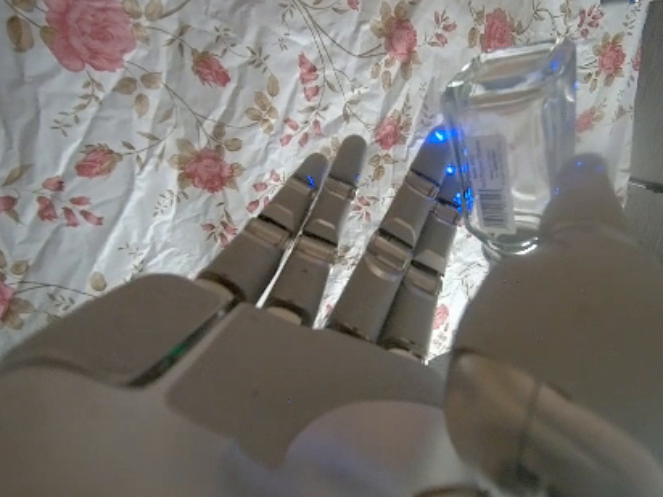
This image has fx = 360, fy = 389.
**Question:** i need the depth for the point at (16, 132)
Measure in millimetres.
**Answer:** 422 millimeters

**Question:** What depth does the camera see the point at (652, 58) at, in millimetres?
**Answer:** 1346 millimeters

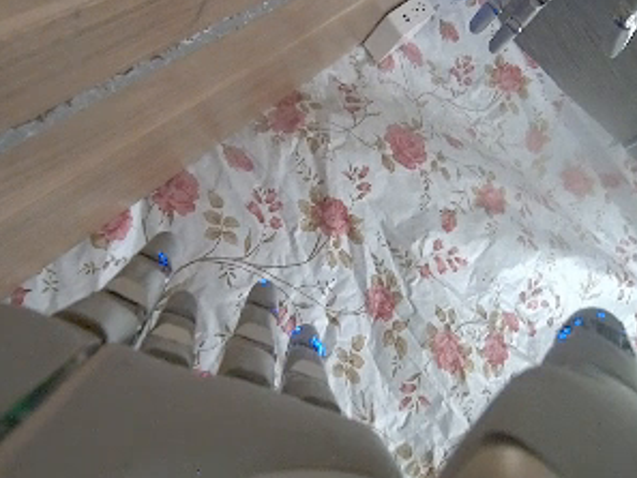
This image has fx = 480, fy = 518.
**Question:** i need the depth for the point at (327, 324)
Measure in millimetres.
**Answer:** 615 millimeters

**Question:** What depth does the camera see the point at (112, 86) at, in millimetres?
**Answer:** 300 millimeters

